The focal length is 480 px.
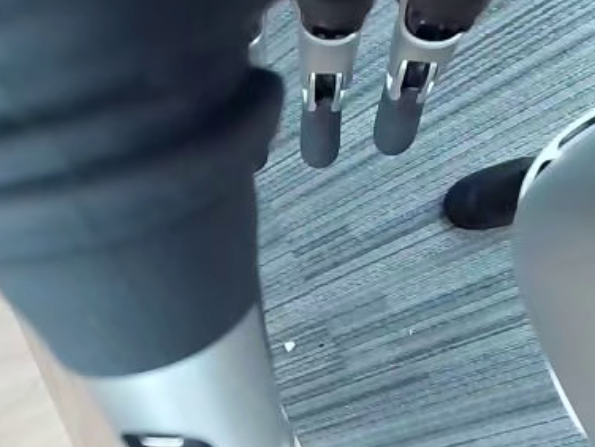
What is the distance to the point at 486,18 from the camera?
565 mm

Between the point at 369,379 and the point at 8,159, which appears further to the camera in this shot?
the point at 369,379

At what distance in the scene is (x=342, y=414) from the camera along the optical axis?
0.660 metres

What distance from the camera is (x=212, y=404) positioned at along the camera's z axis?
0.161 feet

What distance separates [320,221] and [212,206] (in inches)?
23.84

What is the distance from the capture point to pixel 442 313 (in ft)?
1.982

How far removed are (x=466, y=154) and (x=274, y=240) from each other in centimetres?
26.5

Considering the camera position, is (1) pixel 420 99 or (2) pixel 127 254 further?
(1) pixel 420 99

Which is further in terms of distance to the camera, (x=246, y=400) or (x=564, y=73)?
(x=564, y=73)

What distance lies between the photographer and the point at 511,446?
0.589m

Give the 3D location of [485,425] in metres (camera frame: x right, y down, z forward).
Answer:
(0.233, 0.253, 0.598)

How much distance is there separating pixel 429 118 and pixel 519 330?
0.890 ft

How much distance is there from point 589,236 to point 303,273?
0.540 m

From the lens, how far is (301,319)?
0.670 metres

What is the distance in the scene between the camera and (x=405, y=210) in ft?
2.000

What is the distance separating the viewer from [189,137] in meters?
0.041

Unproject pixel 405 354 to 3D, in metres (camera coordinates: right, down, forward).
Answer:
(0.140, 0.171, 0.624)
